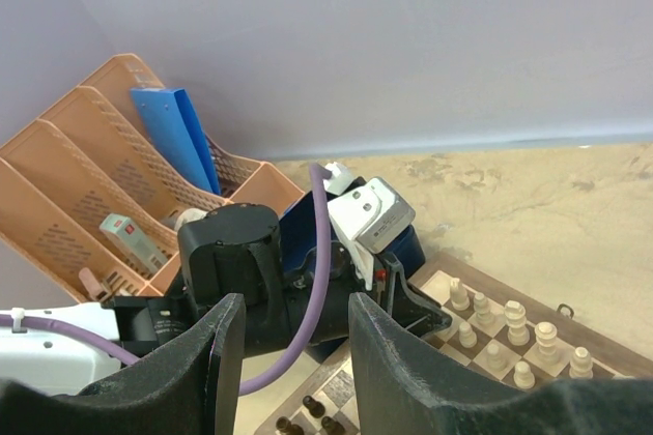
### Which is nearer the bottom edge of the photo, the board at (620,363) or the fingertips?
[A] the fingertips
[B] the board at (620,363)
B

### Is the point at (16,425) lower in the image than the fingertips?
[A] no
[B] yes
B

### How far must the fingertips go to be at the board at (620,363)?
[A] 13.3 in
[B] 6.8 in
A

